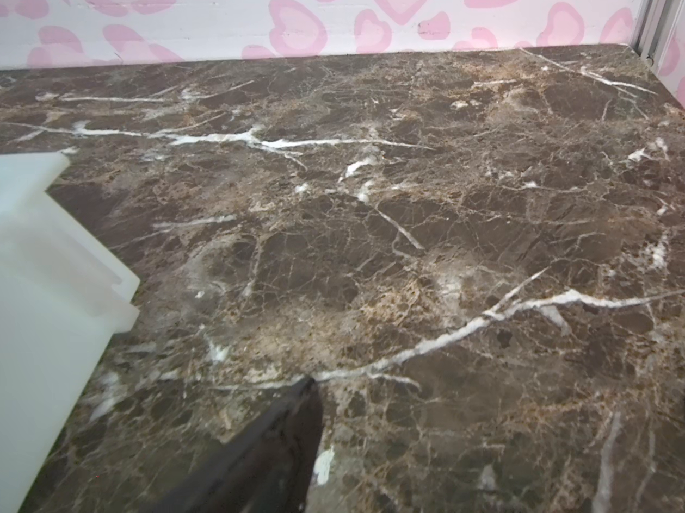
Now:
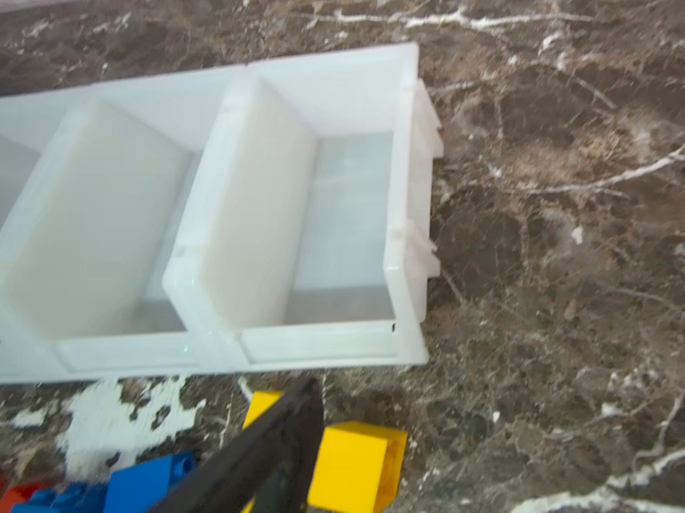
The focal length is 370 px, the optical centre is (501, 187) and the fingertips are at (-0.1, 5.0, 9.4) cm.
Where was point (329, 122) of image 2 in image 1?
out of view
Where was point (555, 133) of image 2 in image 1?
[331, 287]
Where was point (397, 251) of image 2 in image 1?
out of view
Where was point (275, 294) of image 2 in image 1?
out of view
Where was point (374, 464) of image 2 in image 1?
out of view
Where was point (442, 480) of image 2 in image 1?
out of view
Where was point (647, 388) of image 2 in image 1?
out of view
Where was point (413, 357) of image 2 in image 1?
out of view
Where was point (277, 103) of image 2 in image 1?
out of view
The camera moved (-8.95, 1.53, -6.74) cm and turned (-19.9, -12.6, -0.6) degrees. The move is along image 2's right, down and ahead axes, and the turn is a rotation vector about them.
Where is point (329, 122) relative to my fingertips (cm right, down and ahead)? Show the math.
Same point in image 1: out of view, so can't triangulate
Depth by eye ≈ 29.5 cm
Right of the camera ≈ -13.8 cm
Down from the camera ≈ -4.9 cm
From the fingertips = (right, down, depth) − fingertips = (-13.8, -4.9, 29.5) − (-0.1, 5.0, 9.4) = (-13.7, -9.9, 20.1) cm
Between the fingers? no
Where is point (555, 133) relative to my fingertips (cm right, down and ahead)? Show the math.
Same point in image 1: (331, 287)
Lens distortion: small
With the camera's turn undone = (331, 287) rotated by (19.9, 12.6, 0.6) degrees = (426, 152)
Disparity in x = 426 − 555 = -129 px
Pixels from centre = 426 − 501 = -75 px
Depth = (focal length × move right − pixels from centre × move ahead) ÷ disparity = (370 × (-8.95) − (-75) × (-6.74)) ÷ (-129) = (-3311.5 − 505.5) ÷ (-129) = -3817 ÷ (-129) = 29.6 cm
Right of the camera ≈ 4.3 cm
Down from the camera ≈ -4.0 cm
From the fingertips = (right, down, depth) − fingertips = (4.3, -4.0, 29.6) − (-0.1, 5.0, 9.4) = (4.4, -9.0, 20.2) cm
Between the fingers? no
